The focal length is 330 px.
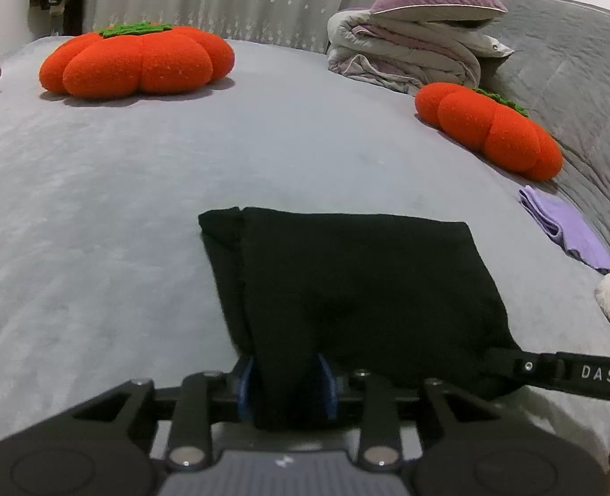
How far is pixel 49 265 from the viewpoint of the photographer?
17.4cm

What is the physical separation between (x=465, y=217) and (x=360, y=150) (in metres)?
0.166

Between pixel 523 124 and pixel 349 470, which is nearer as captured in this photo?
pixel 349 470

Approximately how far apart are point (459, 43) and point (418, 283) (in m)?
1.063

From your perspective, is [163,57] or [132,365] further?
[163,57]

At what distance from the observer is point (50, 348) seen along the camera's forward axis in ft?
0.441

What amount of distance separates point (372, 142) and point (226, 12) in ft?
6.889

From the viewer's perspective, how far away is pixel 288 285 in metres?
0.173

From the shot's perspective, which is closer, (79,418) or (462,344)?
(79,418)

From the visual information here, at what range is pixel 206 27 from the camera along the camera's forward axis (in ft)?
6.096

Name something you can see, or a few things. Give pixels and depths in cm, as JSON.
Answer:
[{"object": "folded lilac cloth", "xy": [562, 226], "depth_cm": 42.6}, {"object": "grey bed", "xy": [88, 199], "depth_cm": 23.5}, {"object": "black garment", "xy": [354, 279], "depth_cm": 18.8}]

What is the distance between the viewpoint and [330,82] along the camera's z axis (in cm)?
80.1

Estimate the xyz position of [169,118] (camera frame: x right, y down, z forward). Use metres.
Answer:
(-0.177, -0.177, 0.394)

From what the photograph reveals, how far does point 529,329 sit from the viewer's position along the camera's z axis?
0.246 meters

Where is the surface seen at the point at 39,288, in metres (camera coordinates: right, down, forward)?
(-0.166, 0.021, 0.159)

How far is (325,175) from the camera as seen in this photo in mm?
352

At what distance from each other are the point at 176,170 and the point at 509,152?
1.975ft

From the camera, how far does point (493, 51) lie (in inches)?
34.76
